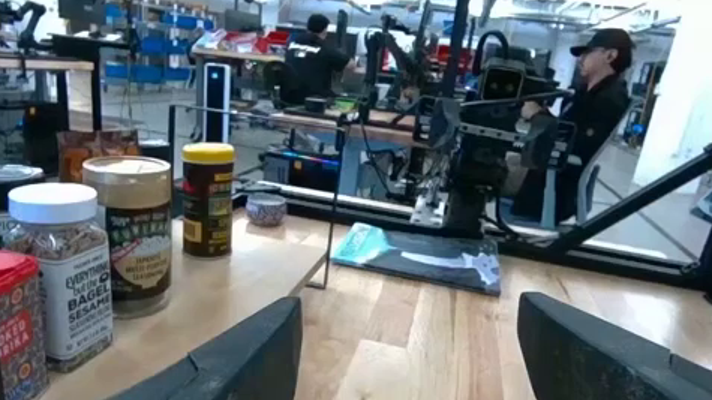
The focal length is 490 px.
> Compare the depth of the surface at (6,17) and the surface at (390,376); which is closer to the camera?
surface at (390,376)
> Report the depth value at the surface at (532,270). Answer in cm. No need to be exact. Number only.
70
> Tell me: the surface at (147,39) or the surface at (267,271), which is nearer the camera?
surface at (267,271)
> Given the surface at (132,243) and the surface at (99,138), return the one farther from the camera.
surface at (99,138)
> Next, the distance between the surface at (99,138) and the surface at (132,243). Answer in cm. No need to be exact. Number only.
11
